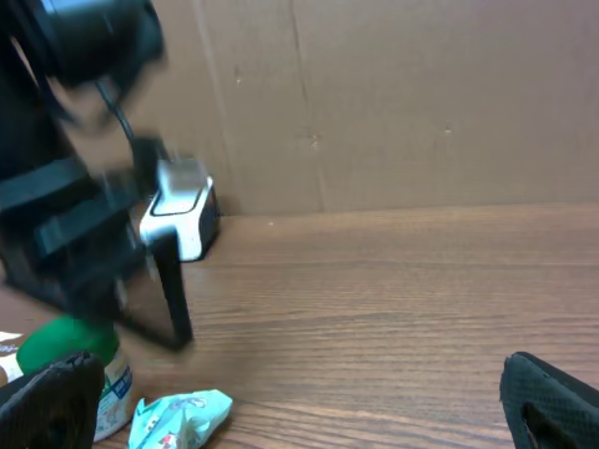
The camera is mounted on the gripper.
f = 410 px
To push the packet at (180, 418) toward the jar, should I put my hand on the left or right side of the packet at (180, 418), as seen from the camera? right
Where should a highlight box go to cover the jar, left or right? left
